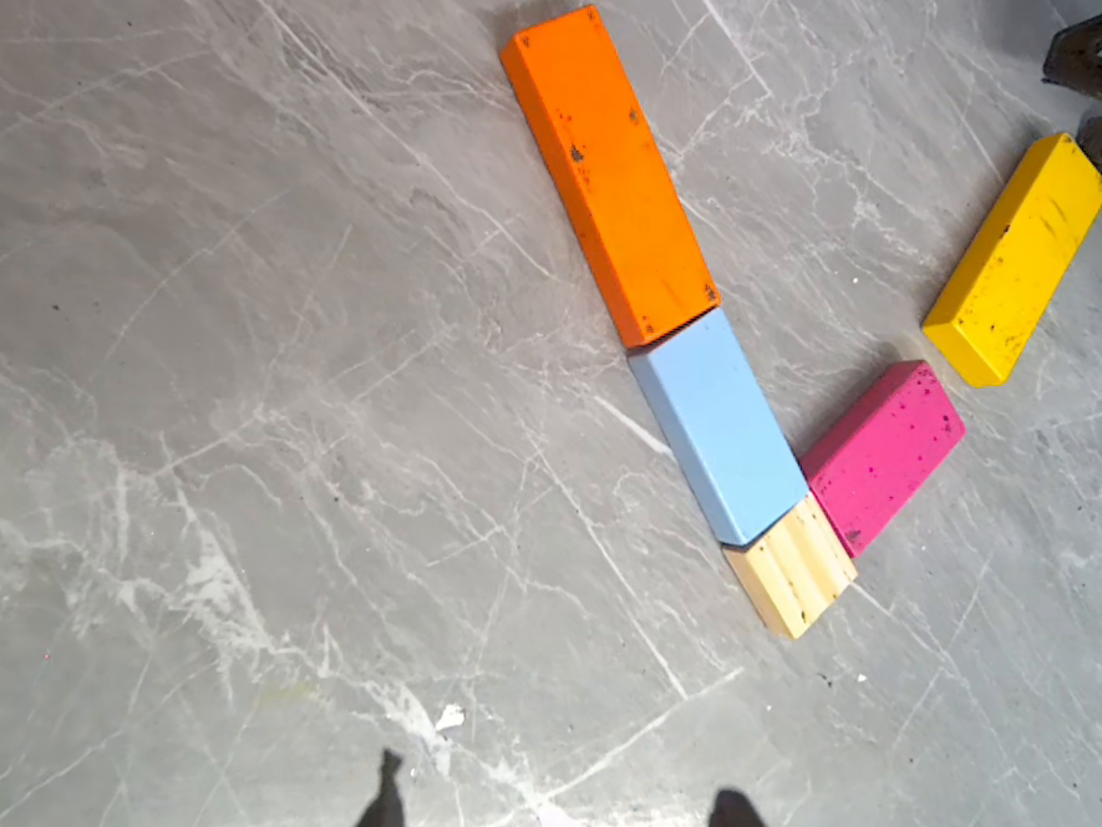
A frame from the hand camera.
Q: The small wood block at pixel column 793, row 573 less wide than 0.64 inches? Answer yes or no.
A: no
